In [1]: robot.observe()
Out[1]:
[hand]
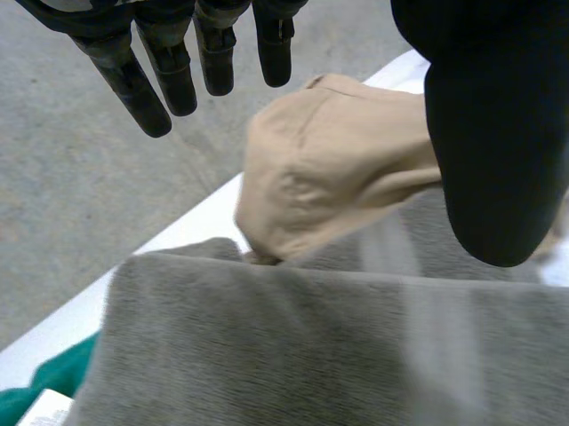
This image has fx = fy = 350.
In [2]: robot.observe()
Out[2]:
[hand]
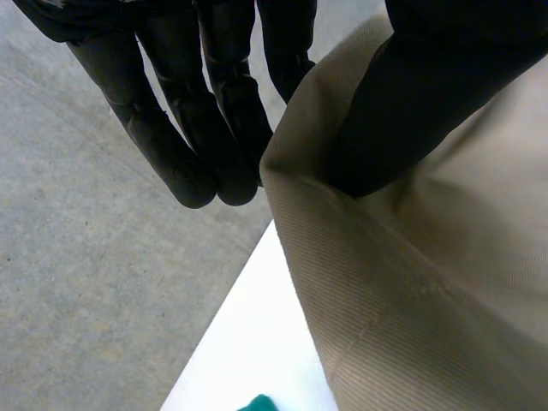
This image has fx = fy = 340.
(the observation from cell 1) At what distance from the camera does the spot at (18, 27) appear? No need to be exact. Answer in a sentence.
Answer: From where the picture was taken, the spot at (18, 27) is about 0.51 metres away.
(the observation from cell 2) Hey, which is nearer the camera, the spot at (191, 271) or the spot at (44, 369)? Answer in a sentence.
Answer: Of the spot at (44, 369) and the spot at (191, 271), the one nearer the lens is the spot at (44, 369).
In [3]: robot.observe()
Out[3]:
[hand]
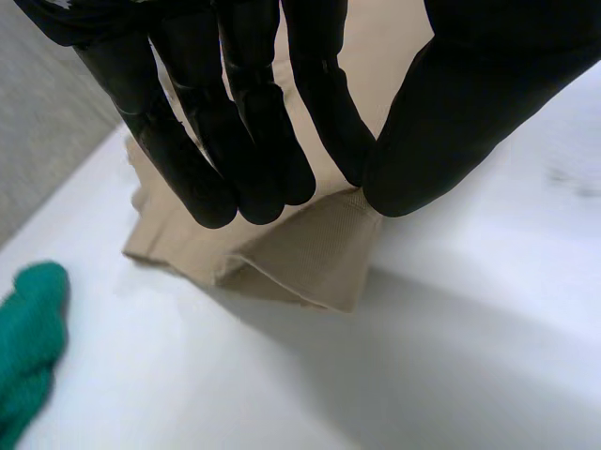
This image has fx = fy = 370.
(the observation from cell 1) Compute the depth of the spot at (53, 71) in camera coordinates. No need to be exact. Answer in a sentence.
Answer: From the lens, the spot at (53, 71) is about 0.54 metres away.
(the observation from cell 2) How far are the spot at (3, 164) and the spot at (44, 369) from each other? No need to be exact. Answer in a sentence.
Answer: The real-world distance between the spot at (3, 164) and the spot at (44, 369) is approximately 0.34 metres.
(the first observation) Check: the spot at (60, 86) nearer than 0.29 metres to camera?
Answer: No
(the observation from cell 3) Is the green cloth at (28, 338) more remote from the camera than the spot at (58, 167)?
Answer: No
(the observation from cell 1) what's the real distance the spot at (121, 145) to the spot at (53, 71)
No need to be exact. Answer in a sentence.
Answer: From the spot at (121, 145) to the spot at (53, 71) it is 0.14 metres.
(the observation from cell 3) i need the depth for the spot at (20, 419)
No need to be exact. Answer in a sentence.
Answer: The image puts the spot at (20, 419) at a depth of 0.27 metres.
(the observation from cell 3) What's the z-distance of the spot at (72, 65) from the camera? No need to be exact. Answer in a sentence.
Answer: From the look of it, the spot at (72, 65) is 0.58 metres from the camera.
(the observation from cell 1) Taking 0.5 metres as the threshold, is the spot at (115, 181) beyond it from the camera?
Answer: Yes
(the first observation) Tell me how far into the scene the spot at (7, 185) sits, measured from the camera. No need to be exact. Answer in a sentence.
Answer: Seen from the camera, the spot at (7, 185) lies at a depth of 0.54 metres.
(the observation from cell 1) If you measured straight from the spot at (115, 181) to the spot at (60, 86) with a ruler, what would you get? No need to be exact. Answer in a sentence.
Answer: From the spot at (115, 181) to the spot at (60, 86) it is 0.17 metres.
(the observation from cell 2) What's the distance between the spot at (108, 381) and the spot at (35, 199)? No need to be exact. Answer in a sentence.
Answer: The vector from the spot at (108, 381) to the spot at (35, 199) has a length of 0.35 metres.
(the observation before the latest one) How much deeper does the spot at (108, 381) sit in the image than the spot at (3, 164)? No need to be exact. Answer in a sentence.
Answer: The depth of the spot at (108, 381) exceeds that of the spot at (3, 164) by 0.08 metres.
